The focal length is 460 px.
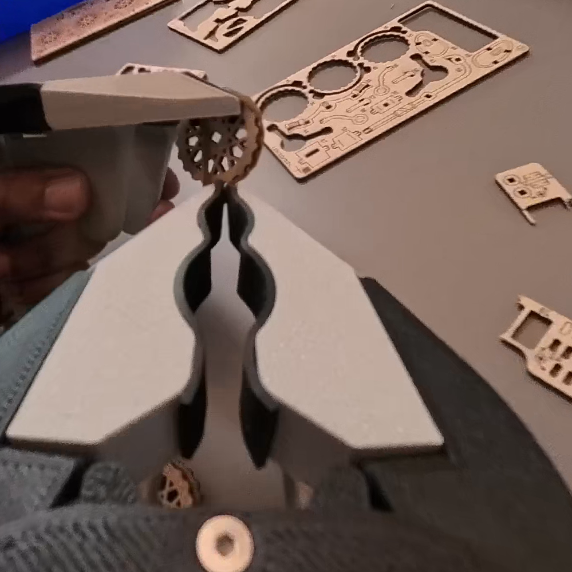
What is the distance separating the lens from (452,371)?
81 mm

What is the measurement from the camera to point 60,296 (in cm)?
8.5

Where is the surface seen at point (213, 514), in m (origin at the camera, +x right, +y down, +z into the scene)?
(-0.009, 0.026, 0.056)

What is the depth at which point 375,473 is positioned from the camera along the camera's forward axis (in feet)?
0.22

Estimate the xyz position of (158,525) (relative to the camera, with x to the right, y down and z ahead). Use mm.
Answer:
(-15, 26, 54)

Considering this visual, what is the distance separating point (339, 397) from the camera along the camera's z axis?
75mm

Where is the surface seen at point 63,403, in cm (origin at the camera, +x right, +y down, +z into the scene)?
(-3.4, 1.7, 6.8)

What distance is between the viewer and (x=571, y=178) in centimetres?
23.7

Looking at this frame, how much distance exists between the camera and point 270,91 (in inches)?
12.35

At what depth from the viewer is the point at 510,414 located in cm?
7.6

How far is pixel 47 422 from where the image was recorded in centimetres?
6.5

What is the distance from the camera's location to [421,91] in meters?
0.28
